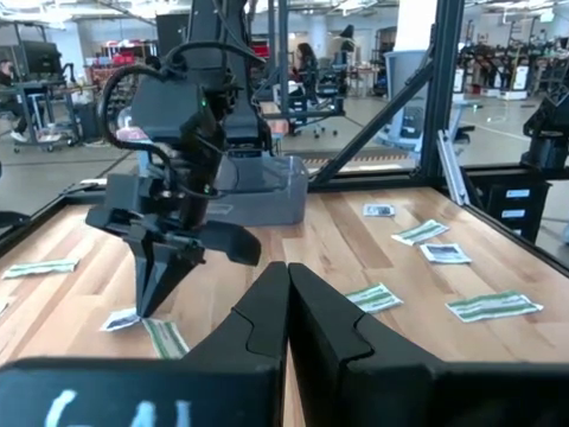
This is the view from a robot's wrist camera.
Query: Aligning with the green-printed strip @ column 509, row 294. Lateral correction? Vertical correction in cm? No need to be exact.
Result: right 26 cm, then down 17 cm
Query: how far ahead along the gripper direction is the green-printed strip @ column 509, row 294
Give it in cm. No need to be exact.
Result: about 27 cm
